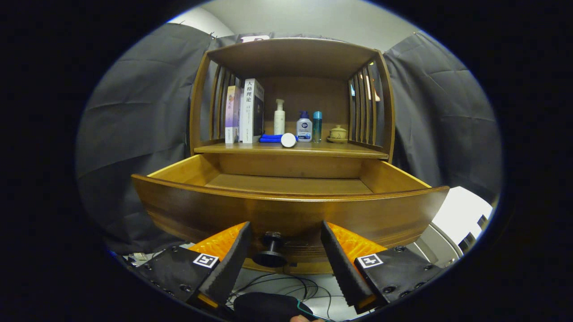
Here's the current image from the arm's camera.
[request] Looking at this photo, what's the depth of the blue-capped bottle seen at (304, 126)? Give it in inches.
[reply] Approximately 21.3 inches.
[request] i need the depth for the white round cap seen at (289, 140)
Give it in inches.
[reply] Somewhere near 13.8 inches.
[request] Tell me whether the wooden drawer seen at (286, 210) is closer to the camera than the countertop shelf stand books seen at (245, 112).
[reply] yes
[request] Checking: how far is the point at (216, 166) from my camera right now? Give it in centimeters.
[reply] It's 44.7 centimeters away.
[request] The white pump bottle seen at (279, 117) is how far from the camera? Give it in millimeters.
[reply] The camera is 545 millimeters from the white pump bottle seen at (279, 117).
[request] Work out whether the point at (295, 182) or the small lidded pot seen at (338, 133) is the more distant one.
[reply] The small lidded pot seen at (338, 133) is more distant.
